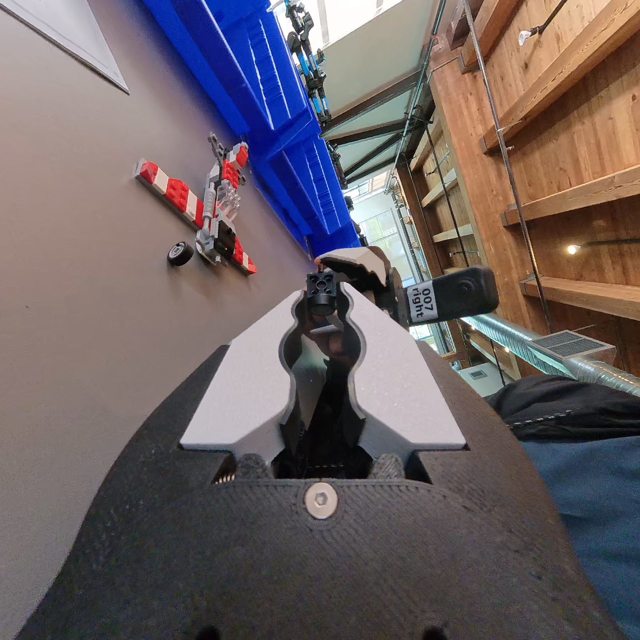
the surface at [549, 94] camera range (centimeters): 282
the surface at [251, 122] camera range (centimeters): 34
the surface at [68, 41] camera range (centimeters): 15
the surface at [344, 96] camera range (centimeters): 460
